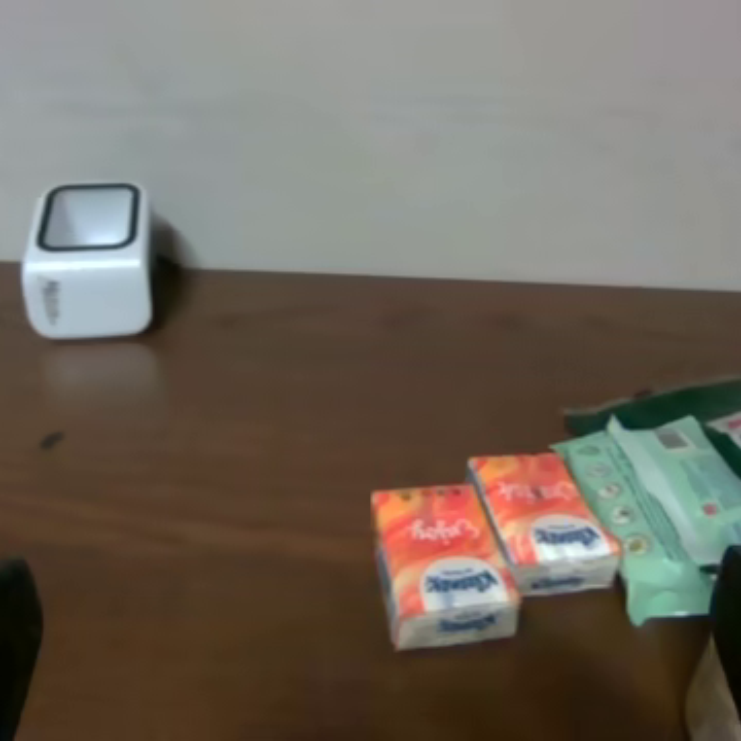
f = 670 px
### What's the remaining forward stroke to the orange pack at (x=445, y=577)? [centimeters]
Close to 14.7 cm.

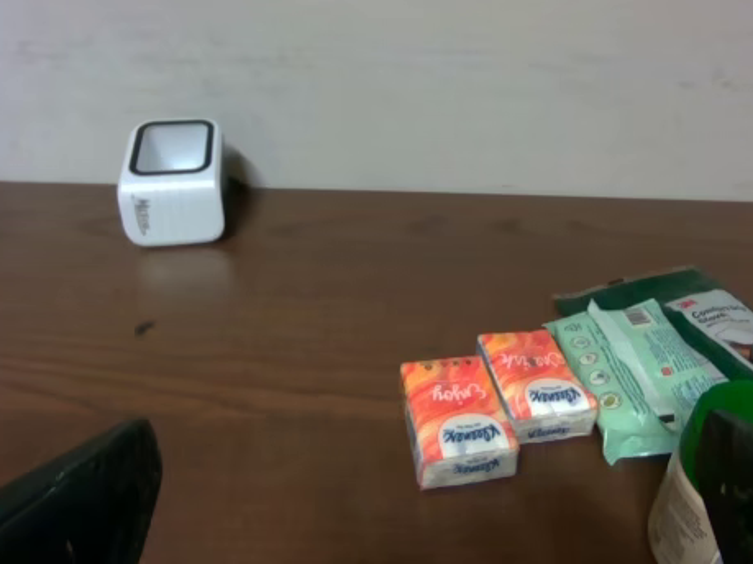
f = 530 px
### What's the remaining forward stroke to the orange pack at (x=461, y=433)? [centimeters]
Close to 14.6 cm.

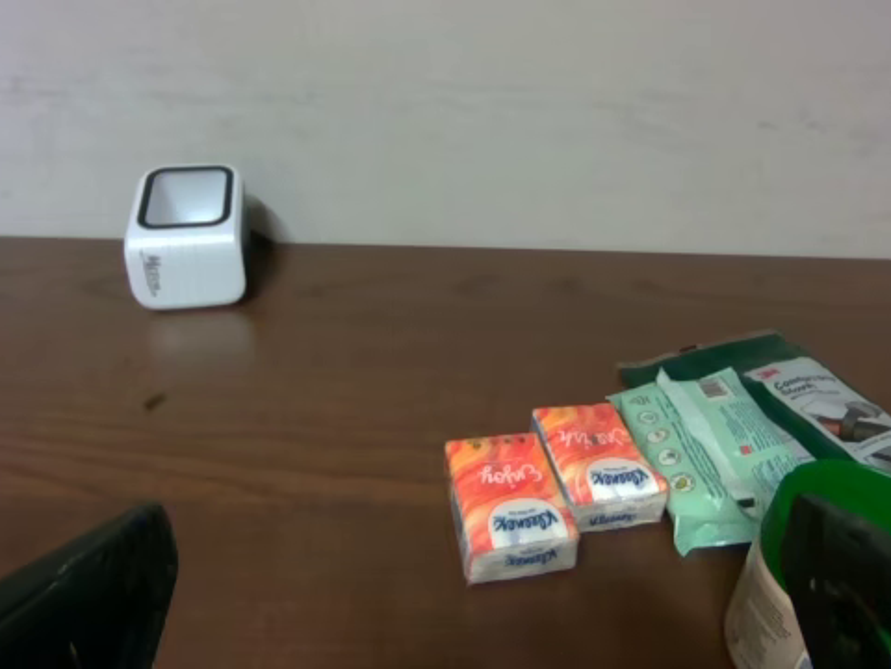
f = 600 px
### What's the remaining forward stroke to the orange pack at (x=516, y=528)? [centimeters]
Close to 14.2 cm.

